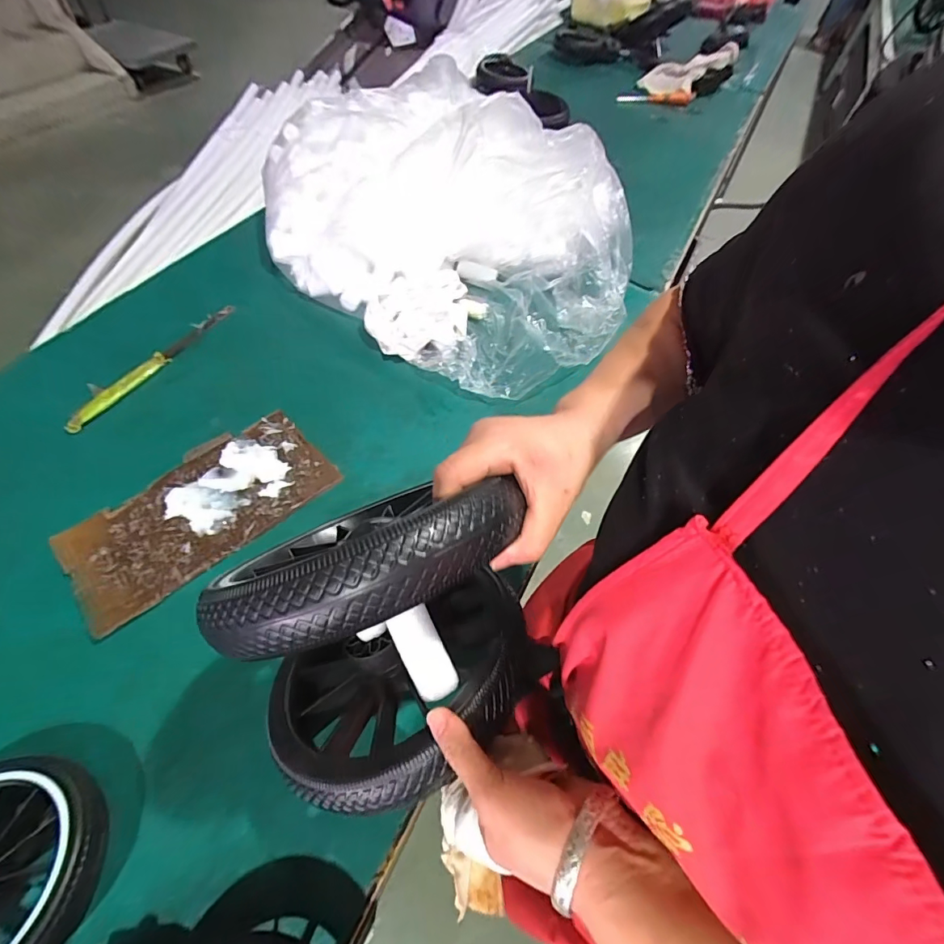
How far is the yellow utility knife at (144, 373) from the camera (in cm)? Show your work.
Opposite edges: (64, 430), (231, 306)
Actual span parallel to the image plane ≈ 30.9 cm
Span in the image = √((231 - 64)² + (430 - 306)²) = 208 px
Focal length ≈ 460 px
Distance = focal length × actual span / span in the image = 460 × 30.9 / 208 = 68.3 cm
